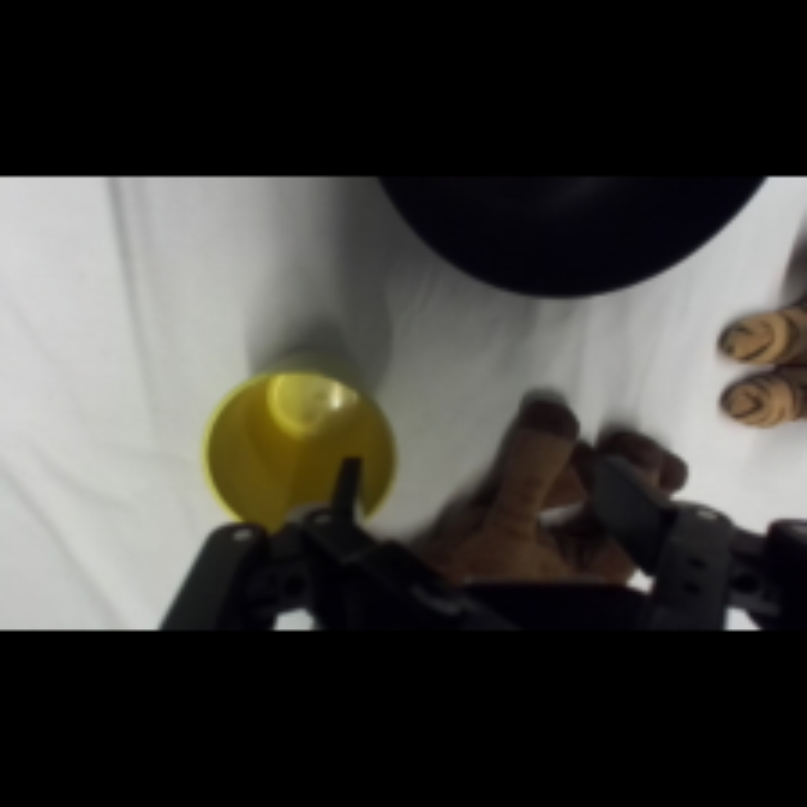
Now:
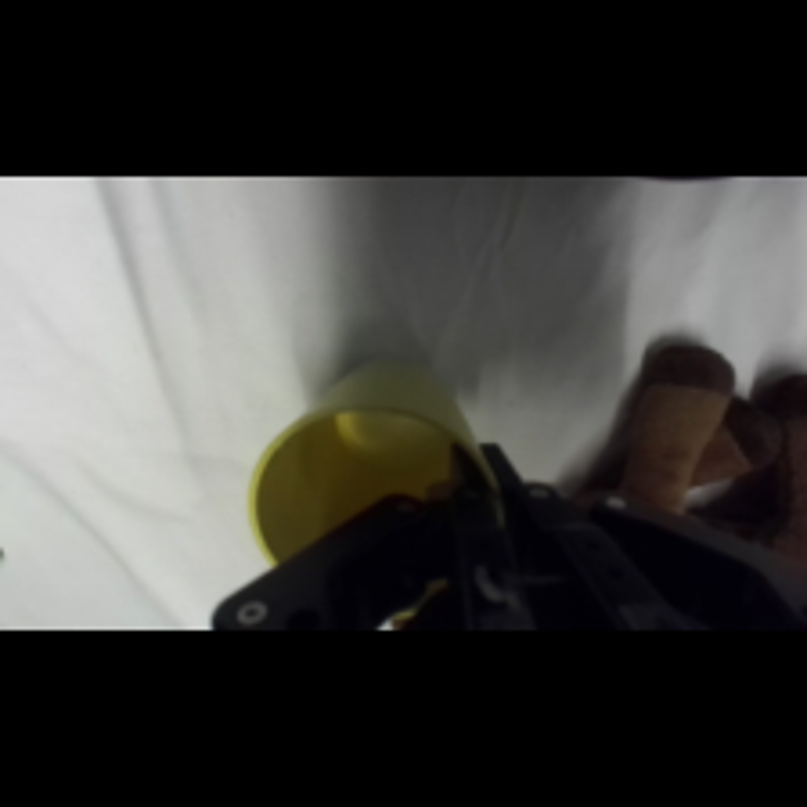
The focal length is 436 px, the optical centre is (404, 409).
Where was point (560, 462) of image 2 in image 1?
[453, 481]
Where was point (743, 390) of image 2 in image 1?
[589, 438]
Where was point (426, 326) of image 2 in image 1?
[357, 361]
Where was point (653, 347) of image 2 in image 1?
[527, 399]
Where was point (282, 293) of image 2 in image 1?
[240, 319]
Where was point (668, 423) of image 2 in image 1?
[530, 458]
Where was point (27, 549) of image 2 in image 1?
out of view
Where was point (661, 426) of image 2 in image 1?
[524, 460]
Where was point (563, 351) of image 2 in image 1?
[462, 394]
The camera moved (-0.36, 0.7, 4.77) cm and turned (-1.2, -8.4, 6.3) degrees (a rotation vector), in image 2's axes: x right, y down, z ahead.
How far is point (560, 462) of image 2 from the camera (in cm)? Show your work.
In image 1: (453, 481)
Lens distortion: small
Without the rotation = (453, 481) rotated by (1.2, 8.4, -6.3) degrees = (526, 464)
Shift in x = 526 - 560 = -34 px
Pixels from centre = 526 - 404 = 122 px
Depth = (focal length * move right - pixels from centre * move ahead) / shift = (436 * (-0.36) - 122 * 4.77) / (-34) = (-156.96 - 581.94) / (-34) = -738.9 / (-34) = 21.7 cm
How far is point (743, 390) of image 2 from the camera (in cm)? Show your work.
In image 1: (589, 438)
Lens distortion: small
Without the rotation = (589, 438) rotated by (1.2, 8.4, -6.3) degrees = (672, 405)
Shift in x = 672 - 743 = -71 px
Pixels from centre = 672 - 404 = 268 px
Depth = (focal length * move right - pixels from centre * move ahead) / shift = (436 * (-0.36) - 268 * 4.77) / (-71) = (-156.96 - 1278.36) / (-71) = -1435.32 / (-71) = 20.2 cm
